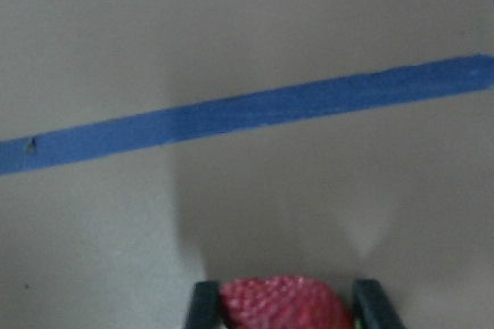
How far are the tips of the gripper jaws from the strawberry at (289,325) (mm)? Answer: 27 mm
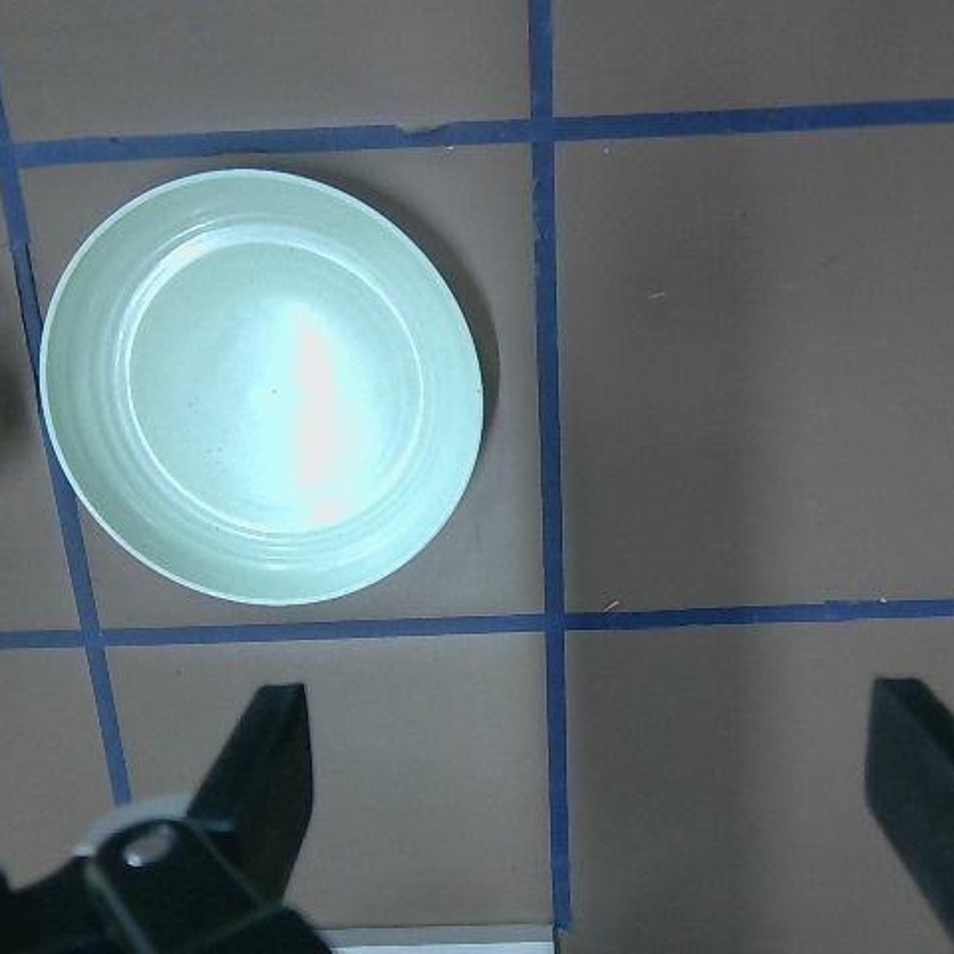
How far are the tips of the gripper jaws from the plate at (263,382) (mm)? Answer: 316 mm
